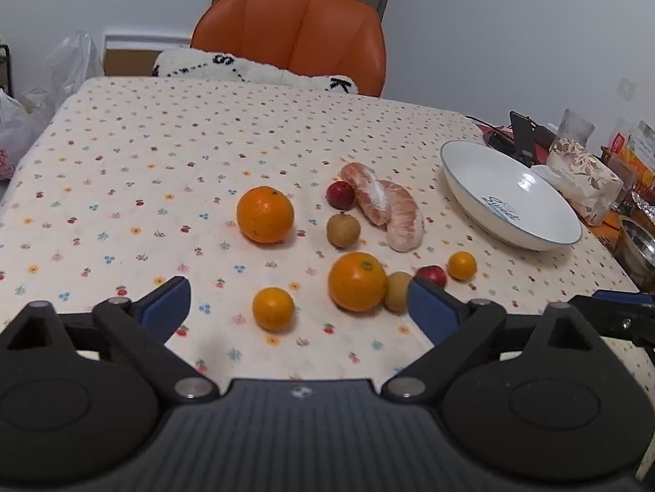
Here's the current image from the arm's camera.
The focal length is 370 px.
The breadth of the small round orange citrus fruit at x=264, y=210 is about 4 cm.
In camera coordinates, the white plate has a depth of 43 cm.
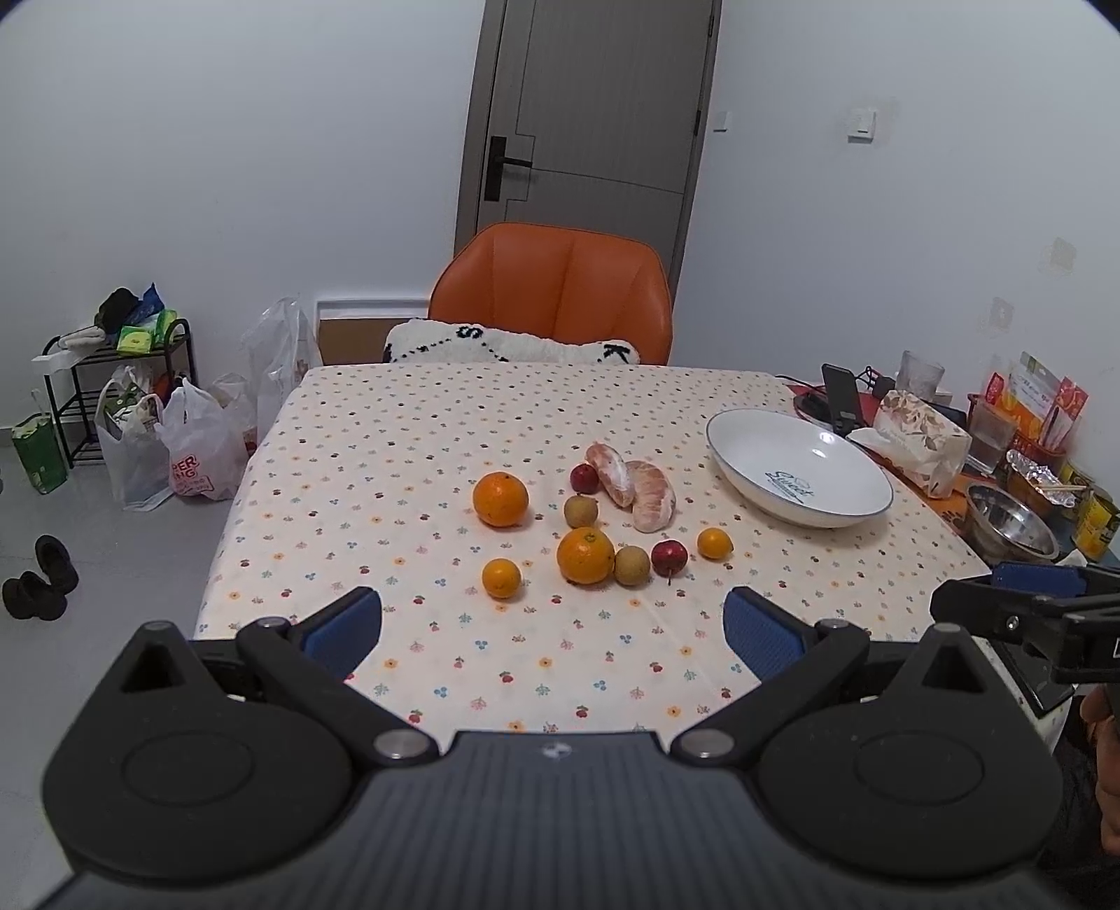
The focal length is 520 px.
In camera coordinates, the small round orange citrus fruit at x=499, y=497 has a depth of 38 cm.
